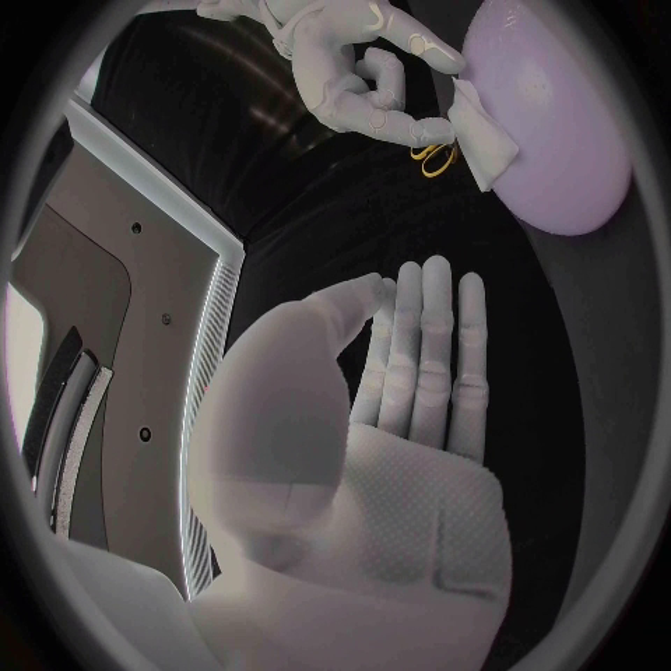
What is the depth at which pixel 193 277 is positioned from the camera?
1.186m

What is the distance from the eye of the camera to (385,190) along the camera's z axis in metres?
0.792

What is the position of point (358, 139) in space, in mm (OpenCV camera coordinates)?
(125, -904, 863)

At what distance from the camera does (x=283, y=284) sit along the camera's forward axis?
43.57 inches

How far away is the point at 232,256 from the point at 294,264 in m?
0.826

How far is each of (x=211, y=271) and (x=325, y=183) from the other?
1047 mm

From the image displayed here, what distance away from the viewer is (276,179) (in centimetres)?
109.7

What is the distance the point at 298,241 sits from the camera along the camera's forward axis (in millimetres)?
1117

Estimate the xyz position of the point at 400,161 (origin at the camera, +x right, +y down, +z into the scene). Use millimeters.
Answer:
(320, -701, 770)

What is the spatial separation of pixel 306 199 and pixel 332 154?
29.5cm

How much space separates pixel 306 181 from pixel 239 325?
968 mm

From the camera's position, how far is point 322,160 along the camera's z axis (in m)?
0.983

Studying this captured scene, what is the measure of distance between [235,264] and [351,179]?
116.6 cm

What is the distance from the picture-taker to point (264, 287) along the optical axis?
123.0 centimetres

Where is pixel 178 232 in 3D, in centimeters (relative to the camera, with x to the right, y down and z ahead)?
(-120.3, -62.6, 106.0)

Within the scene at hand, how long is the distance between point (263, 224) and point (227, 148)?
0.588 m

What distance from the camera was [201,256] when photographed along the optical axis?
1247 millimetres

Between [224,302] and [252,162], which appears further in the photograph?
[224,302]

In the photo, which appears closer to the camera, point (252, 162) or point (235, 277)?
point (252, 162)

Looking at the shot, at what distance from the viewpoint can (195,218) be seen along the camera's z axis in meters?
1.173

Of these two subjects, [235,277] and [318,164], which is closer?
[318,164]
